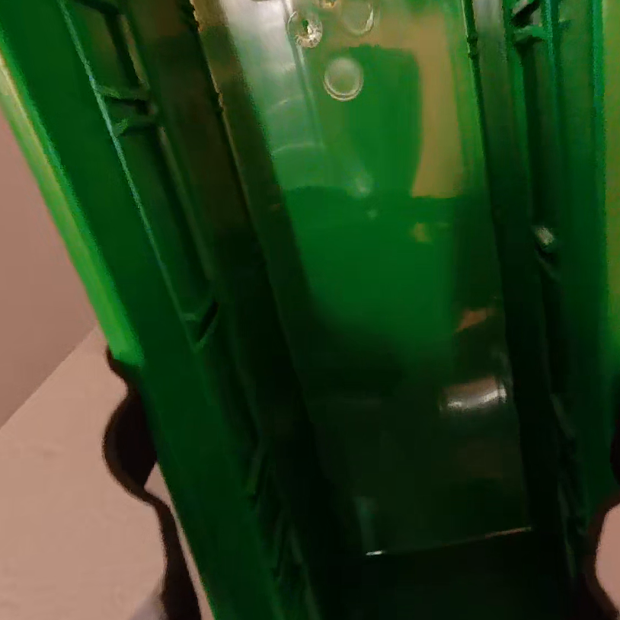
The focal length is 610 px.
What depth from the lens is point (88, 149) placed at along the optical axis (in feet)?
0.391

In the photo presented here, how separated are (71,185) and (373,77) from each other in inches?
3.81

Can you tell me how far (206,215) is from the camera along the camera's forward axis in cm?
16.0

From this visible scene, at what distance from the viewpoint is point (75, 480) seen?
8.8cm

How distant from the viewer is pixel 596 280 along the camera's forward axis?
0.111 metres

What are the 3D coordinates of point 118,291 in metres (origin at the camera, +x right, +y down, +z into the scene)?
(-0.033, -0.002, 0.116)

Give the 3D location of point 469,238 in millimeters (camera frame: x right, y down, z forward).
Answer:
(49, -21, 185)

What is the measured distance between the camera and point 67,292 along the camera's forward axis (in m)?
0.314

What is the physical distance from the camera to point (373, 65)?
175mm

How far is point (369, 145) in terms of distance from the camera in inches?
7.14

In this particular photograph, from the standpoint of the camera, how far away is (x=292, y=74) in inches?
7.05

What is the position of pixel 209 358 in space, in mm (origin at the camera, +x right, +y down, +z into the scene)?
(-22, 12, 144)

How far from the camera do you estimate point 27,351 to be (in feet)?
1.072
